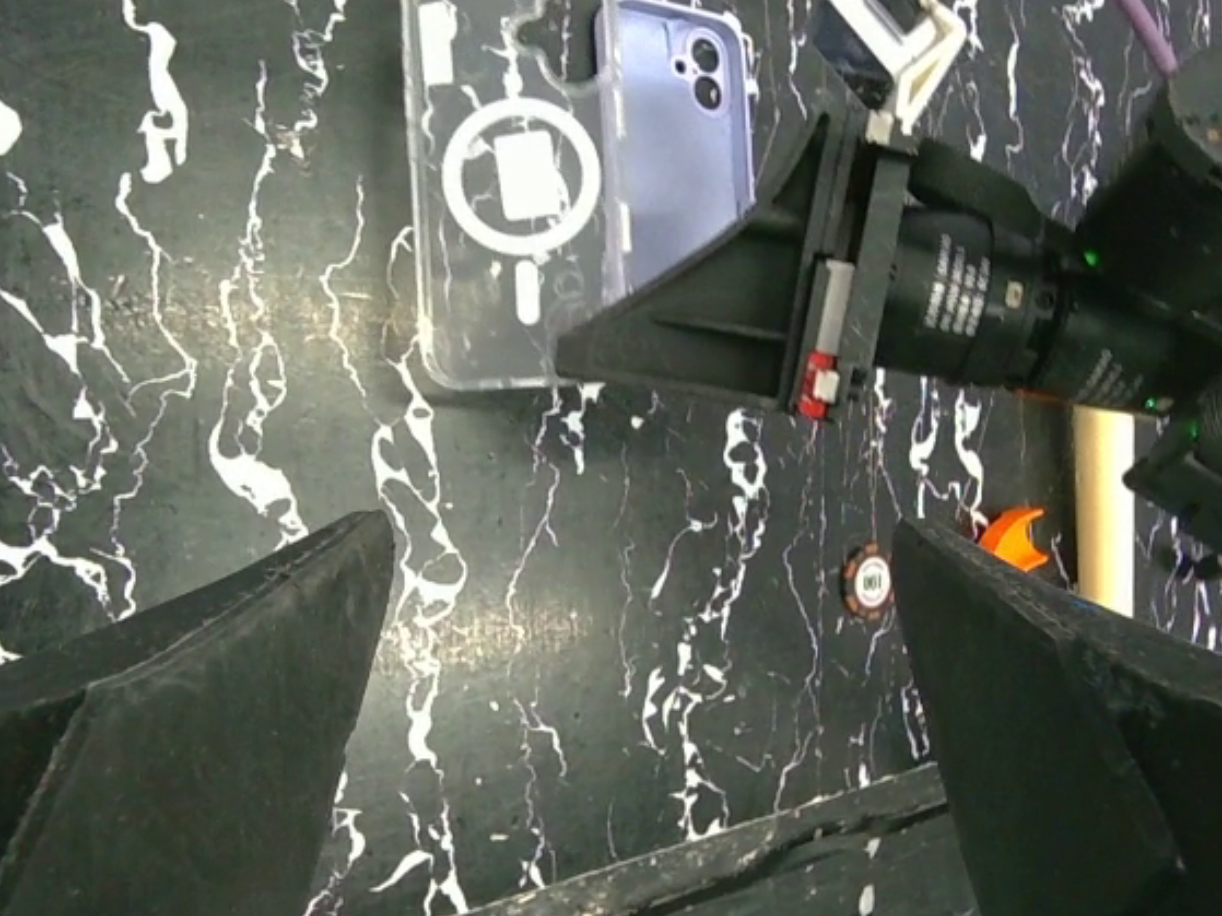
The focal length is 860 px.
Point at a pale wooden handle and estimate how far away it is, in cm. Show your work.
Position in the image: (1107, 527)
Edges: (1076, 511), (1133, 511)
Span in pixels = 1133 - 1076 = 57 px
Real span ≈ 3.4 cm
Distance = focal length * real span / span in pixels = 860 * 3.4 / 57 = 51.3 cm
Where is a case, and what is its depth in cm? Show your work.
Position in the image: (514, 149)
Edges: (414, 175), (615, 165)
Span in pixels = sqrt((615 - 414)^2 + (175 - 165)^2) = 201 px
Real span ≈ 7.4 cm
Distance = focal length * real span / span in pixels = 860 * 7.4 / 201 = 31.7 cm
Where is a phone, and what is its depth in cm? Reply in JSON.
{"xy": [689, 149], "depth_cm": 39.4}
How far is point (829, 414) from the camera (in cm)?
27.2
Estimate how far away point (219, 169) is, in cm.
29.0
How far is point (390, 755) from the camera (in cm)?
32.2
